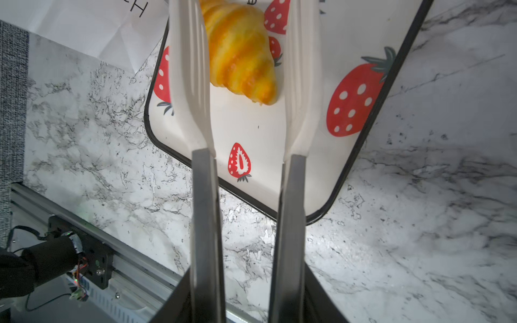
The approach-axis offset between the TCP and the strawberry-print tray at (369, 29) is 0.138 meters.
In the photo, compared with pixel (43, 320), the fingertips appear higher.
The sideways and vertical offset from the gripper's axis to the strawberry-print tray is 0.103 meters right and 0.111 meters up.
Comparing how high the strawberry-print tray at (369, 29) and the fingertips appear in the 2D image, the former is higher.
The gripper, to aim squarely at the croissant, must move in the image up.
